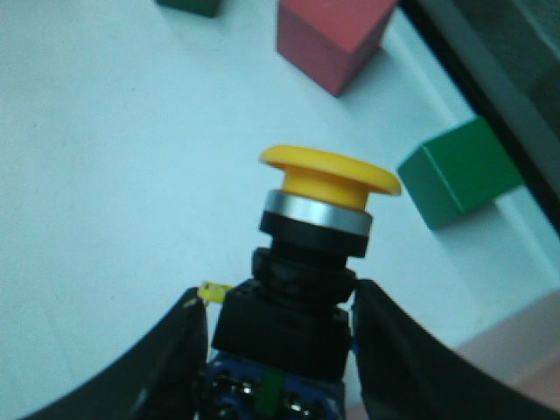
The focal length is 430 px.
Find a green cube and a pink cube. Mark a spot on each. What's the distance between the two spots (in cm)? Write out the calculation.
Green cube: at (461, 168), depth ~ 25.3 cm
Pink cube: at (329, 37), depth ~ 26.5 cm
Gap across the image ~ 11.2 cm
Depth gap = 26.5 - 25.3 = 1.2 cm
Total distance = sqrt(gap across the image**2 + depth gap**2) = sqrt(11.2**2 + 1.2**2) = 11.3 cm
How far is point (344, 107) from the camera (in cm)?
31.2
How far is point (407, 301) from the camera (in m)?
0.28
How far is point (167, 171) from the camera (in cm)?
29.4
